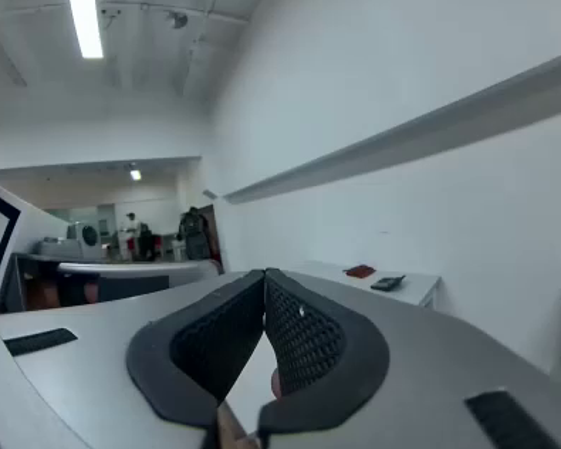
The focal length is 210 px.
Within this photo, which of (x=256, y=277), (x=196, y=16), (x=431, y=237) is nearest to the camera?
(x=256, y=277)

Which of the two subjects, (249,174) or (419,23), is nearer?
(419,23)

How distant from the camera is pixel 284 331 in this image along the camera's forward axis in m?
0.10

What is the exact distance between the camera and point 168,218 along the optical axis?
4438mm

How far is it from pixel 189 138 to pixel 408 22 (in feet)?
8.61

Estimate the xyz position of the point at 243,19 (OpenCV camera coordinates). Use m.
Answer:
(-0.308, -1.859, 1.371)

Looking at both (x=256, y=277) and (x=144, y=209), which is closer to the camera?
(x=256, y=277)

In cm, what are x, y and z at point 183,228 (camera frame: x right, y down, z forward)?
(-143.3, 9.9, 307.4)

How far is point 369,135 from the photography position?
2.859ft

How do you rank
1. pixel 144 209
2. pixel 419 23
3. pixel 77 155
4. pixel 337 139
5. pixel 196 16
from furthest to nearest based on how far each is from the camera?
pixel 144 209 → pixel 77 155 → pixel 196 16 → pixel 337 139 → pixel 419 23

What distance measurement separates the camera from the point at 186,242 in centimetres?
305.5

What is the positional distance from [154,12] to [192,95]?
4.590ft

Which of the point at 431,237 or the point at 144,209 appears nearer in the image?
the point at 431,237

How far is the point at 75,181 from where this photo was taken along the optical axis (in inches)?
142.03

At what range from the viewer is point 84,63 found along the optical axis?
1389 millimetres

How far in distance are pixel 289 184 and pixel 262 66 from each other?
3.232 ft

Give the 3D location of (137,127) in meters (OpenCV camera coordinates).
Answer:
(-1.786, -1.125, 2.116)

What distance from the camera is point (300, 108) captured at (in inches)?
46.24

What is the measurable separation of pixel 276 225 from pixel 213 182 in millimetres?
1198

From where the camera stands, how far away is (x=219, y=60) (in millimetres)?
1885

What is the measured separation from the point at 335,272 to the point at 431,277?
54.6 centimetres

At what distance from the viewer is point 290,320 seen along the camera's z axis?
0.10m

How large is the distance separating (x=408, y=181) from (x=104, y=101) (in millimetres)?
3198
